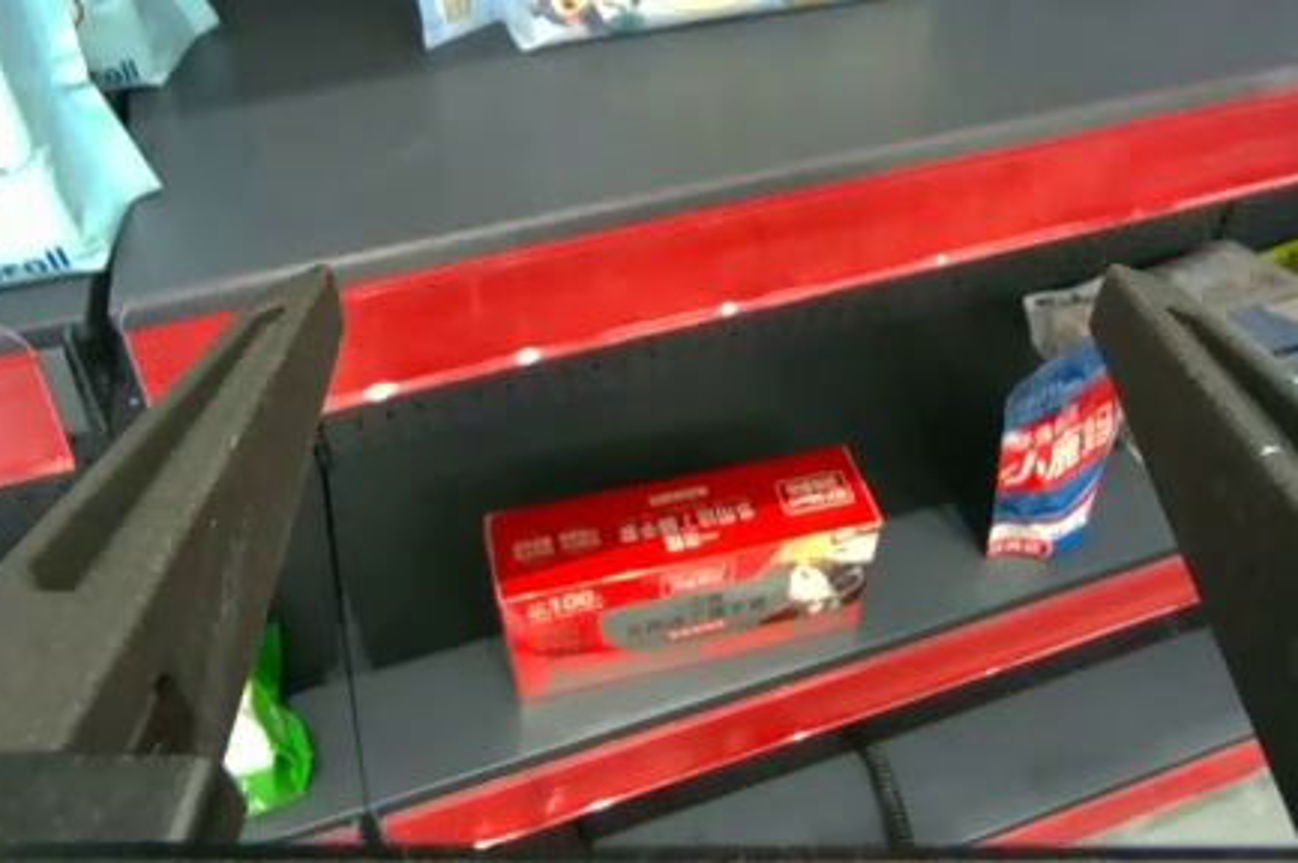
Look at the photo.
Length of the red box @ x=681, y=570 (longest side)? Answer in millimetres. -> It measures roughly 238 mm.
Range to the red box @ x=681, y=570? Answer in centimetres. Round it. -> Its depth is about 59 cm.
